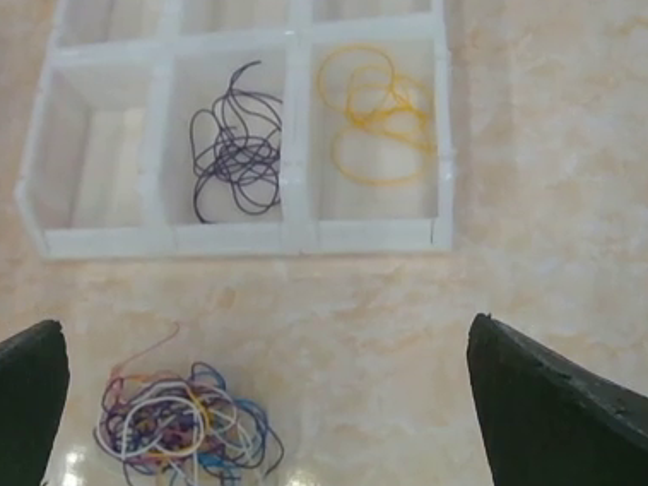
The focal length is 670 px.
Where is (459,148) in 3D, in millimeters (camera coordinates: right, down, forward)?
(118, -83, 596)

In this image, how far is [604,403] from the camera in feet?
0.325

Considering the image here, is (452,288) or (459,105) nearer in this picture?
(452,288)

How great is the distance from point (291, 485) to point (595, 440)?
0.450 meters

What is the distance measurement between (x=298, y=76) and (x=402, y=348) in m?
0.236

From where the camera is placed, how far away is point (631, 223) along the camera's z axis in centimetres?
54.9

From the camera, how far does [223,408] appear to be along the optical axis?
1.740ft

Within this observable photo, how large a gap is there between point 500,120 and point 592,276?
0.158 metres

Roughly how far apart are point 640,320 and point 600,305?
29 mm

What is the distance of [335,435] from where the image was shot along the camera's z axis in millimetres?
520

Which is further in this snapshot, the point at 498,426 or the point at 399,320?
the point at 399,320

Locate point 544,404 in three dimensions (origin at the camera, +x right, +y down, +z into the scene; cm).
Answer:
(3.6, 2.6, 11.1)

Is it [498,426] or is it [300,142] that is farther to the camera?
[300,142]

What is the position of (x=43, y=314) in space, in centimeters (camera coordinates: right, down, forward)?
(-25.5, 6.5, 59.4)

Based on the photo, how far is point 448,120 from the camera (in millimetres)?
518

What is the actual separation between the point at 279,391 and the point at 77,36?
39.8cm

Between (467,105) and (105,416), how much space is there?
413mm

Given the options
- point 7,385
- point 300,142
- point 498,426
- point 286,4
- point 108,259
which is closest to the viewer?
point 7,385

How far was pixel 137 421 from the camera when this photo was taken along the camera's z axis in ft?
1.631

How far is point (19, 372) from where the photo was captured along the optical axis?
4.57 inches

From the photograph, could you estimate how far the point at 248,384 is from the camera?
0.544m

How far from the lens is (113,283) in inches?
23.44

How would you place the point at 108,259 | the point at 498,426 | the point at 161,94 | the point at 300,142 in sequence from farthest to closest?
the point at 108,259 → the point at 161,94 → the point at 300,142 → the point at 498,426
